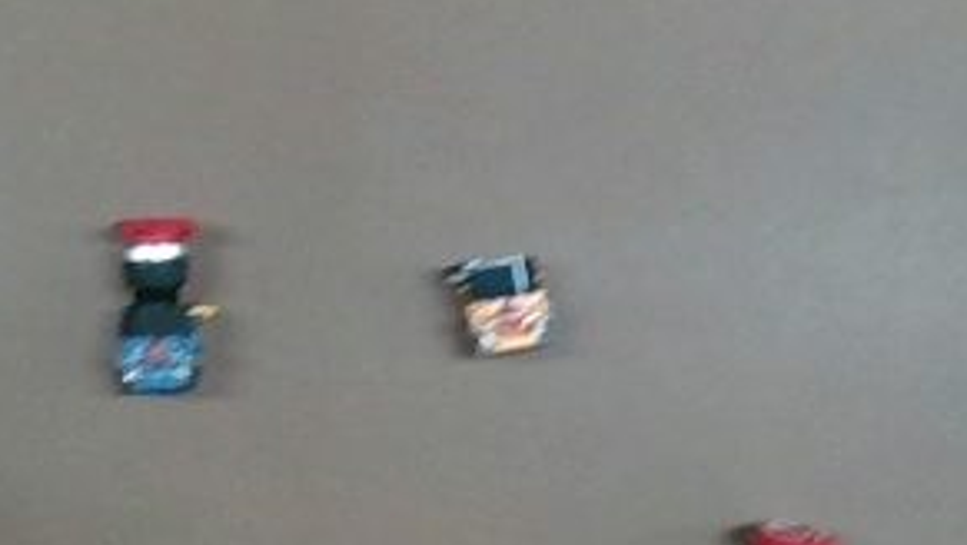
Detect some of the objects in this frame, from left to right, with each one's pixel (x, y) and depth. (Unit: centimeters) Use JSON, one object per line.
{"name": "small toy figure", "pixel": [157, 337], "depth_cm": 57.1}
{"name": "small toy figure", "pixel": [503, 304], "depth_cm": 57.5}

